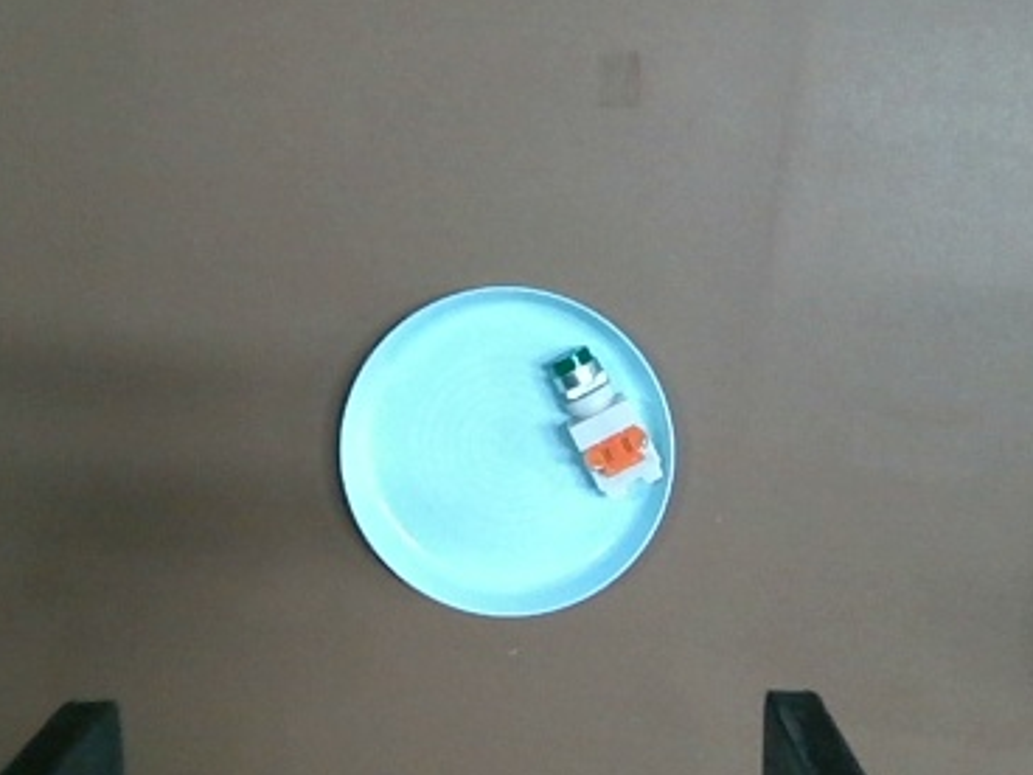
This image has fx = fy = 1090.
the light blue plate_width: 7 inches
depth to the light blue plate: 24 inches
